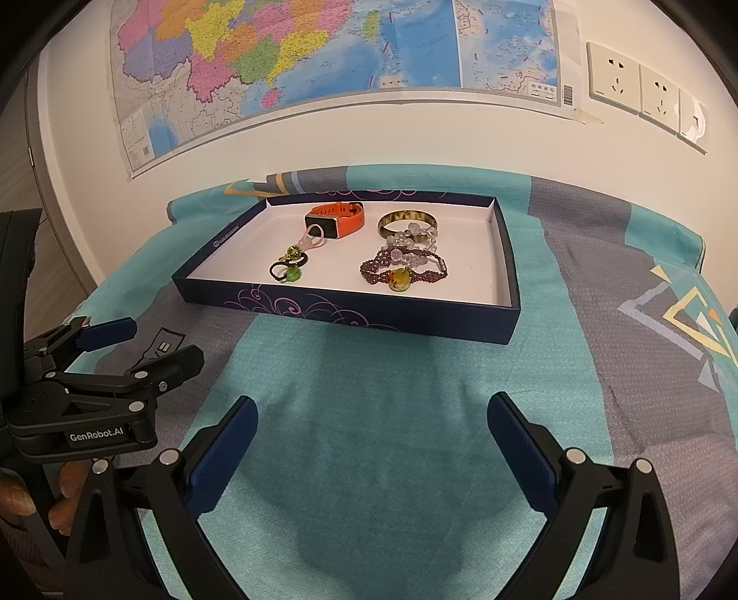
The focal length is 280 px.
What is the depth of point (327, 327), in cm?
19.9
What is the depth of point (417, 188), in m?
0.35
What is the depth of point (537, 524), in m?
0.09
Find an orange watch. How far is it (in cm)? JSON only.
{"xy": [339, 219], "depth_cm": 27.2}
